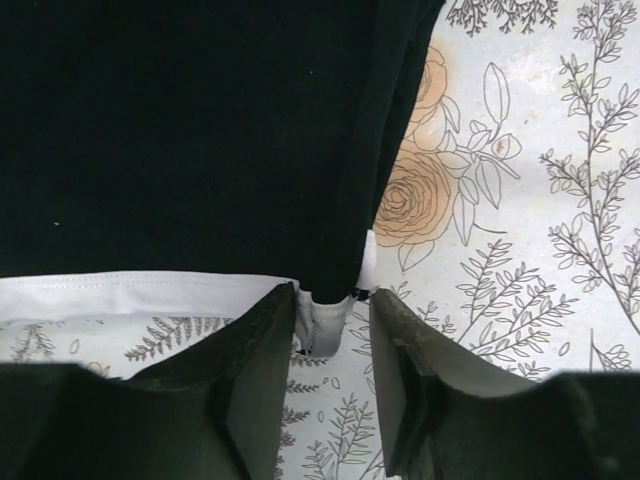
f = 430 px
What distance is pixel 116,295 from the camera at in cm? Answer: 18.9cm, roughly.
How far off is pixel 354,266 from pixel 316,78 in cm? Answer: About 6.9cm.
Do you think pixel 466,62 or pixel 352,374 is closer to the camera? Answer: Pretty sure it's pixel 466,62.
